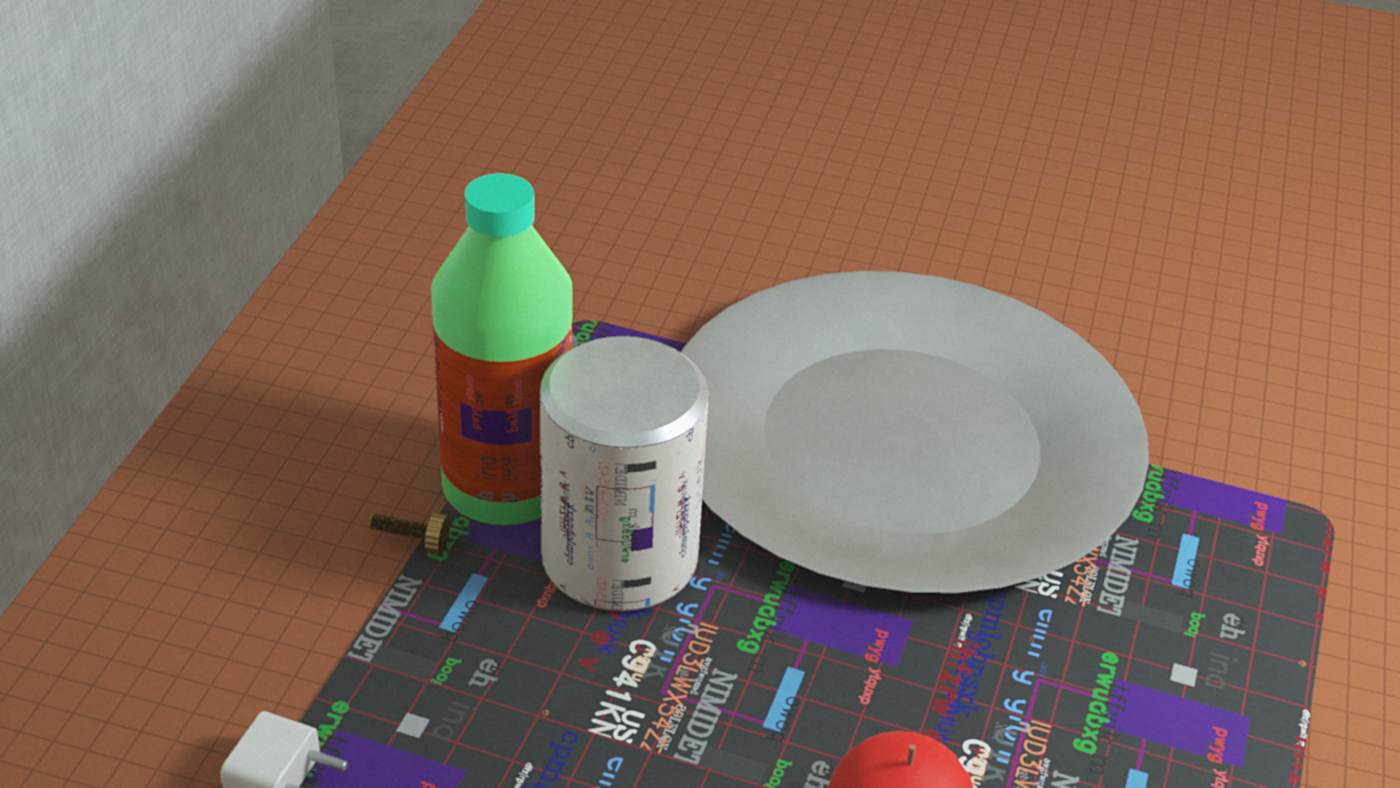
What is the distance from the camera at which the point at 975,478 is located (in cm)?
95.3

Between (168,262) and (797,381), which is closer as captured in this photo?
(797,381)

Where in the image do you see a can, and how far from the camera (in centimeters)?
(622,471), 81.6 centimeters

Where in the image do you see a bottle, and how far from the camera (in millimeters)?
(496, 352), 848 millimeters

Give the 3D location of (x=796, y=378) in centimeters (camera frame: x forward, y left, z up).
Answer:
(100.6, -5.1, 0.8)

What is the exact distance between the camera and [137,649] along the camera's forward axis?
2.784ft

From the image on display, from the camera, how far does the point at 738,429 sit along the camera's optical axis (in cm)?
96.6

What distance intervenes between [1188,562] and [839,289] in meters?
0.248

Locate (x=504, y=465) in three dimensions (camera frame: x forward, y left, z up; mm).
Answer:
(893, 92, -34)

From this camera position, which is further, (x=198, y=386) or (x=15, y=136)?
(x=15, y=136)

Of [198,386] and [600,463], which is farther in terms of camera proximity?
[198,386]

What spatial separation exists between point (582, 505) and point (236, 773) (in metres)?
0.184

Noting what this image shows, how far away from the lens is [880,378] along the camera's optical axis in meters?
1.010

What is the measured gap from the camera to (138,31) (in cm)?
132.9

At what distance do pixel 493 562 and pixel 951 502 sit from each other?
0.228m

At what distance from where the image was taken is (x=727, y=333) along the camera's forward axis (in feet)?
3.328

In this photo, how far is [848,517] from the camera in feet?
3.043

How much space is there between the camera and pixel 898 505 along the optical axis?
936mm

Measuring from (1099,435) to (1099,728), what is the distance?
18.4 cm
